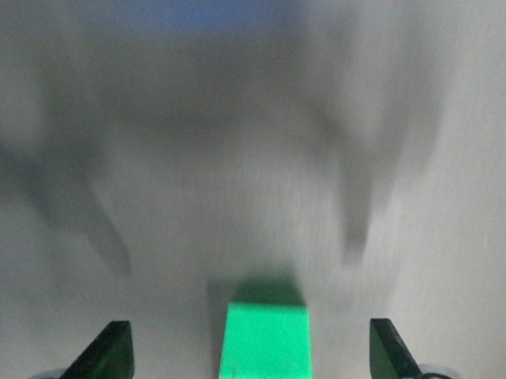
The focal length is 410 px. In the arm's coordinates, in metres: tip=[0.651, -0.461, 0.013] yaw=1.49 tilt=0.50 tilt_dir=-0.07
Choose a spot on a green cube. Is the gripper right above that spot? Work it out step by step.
Green cube: pixel (266, 364)
Where the gripper would land: (252, 346)
Error right in the image: about 0.006 m
Error up in the image: about 0.001 m
Image right, in the arm's axes = (cos(yaw), sin(yaw)) = (cos(1.49), sin(1.49)) = (0.081, 0.997)
Image up, in the arm's axes = (-sin(yaw), cos(yaw)) = (-0.997, 0.081)
Move = error right * image right + error up * image up = 0.006 * (0.081, 0.997) + 0.001 * (-0.997, 0.081) = (-0.001, 0.006) m
Target = tip + move = (0.651, -0.461) + (-0.001, 0.006) = (0.650, -0.455) m
Length of the move = sqrt((-0.001)^2 + 0.006^2) = 0.006 m
Lined up (within 0.02 m)? 0.006 < 0.02, so yes
